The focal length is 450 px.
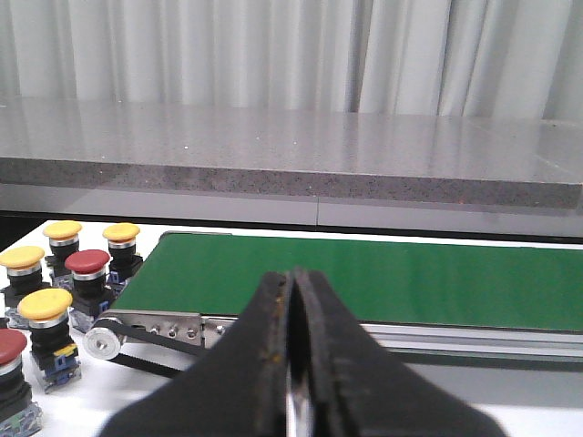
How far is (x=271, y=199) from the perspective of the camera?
67.6 cm

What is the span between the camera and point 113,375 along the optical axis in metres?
0.384

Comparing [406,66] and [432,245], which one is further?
[406,66]

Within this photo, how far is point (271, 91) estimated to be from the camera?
1.169 meters

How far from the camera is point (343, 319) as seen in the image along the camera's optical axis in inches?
3.55

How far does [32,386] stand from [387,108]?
99.8cm

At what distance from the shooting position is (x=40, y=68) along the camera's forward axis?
1.174 metres

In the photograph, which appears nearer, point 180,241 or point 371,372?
point 371,372

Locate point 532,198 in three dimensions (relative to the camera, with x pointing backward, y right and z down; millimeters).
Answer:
(-651, 347, 0)

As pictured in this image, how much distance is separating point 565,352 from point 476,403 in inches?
3.11

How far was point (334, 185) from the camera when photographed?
0.658 meters

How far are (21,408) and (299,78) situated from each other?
3.192 ft

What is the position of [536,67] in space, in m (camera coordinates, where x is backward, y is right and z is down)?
(-1.125, 0.611, -0.326)

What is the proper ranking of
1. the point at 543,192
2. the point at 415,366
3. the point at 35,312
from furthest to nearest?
the point at 543,192 → the point at 415,366 → the point at 35,312

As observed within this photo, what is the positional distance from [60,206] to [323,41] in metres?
0.724

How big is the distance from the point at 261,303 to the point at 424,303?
1.008 ft

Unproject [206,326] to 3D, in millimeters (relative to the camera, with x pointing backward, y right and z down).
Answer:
(-350, -67, 100)

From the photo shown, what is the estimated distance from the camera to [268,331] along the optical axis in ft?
0.278

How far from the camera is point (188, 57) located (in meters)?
1.140

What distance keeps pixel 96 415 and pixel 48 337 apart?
0.072 m

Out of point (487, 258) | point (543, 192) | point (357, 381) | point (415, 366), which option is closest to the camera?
point (357, 381)

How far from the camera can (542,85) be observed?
1.136 meters

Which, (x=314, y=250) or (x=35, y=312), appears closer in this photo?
(x=35, y=312)
